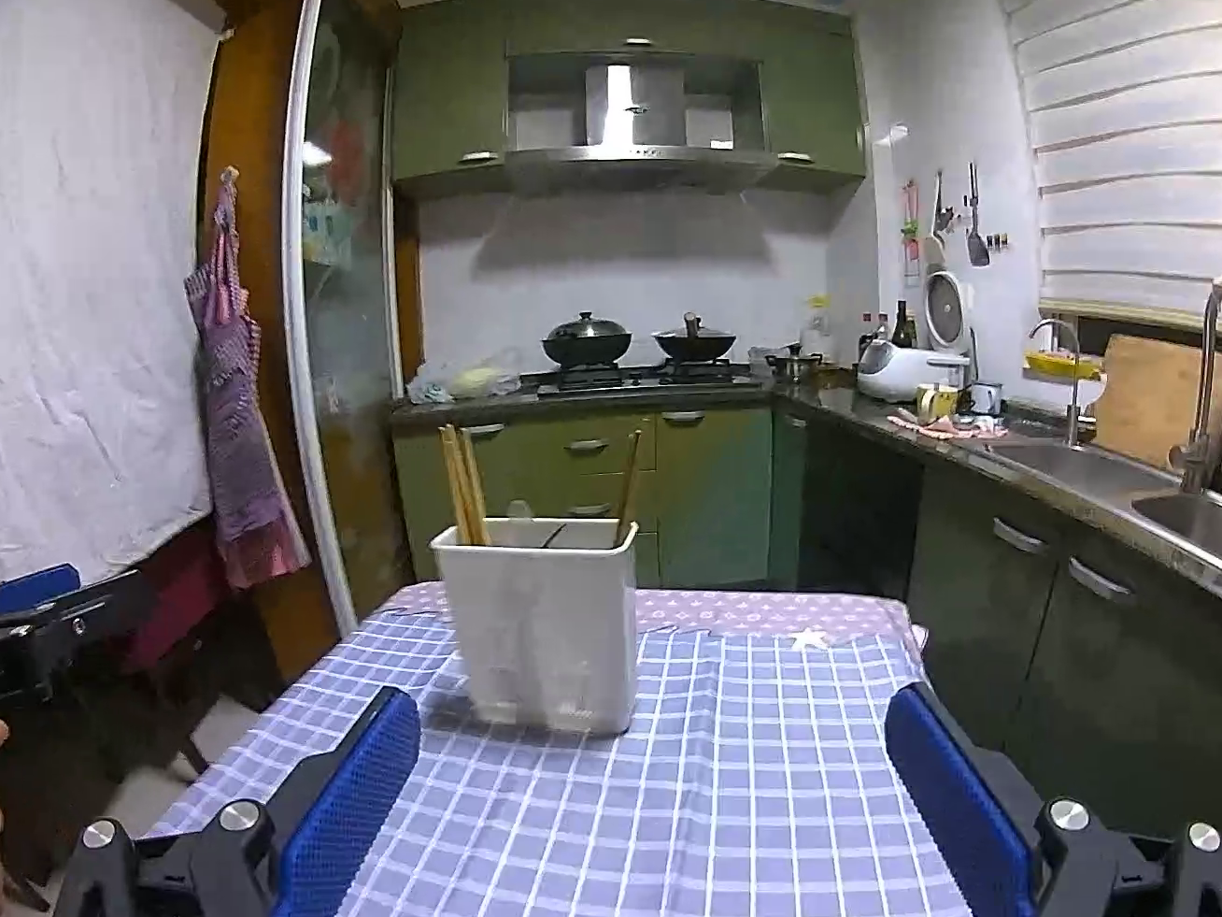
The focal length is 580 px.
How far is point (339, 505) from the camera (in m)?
1.381
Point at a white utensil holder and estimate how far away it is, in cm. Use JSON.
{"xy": [544, 621], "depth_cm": 39.9}
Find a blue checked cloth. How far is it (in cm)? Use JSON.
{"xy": [709, 916], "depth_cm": 27.2}
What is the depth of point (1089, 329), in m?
1.107
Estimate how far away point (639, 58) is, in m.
1.567
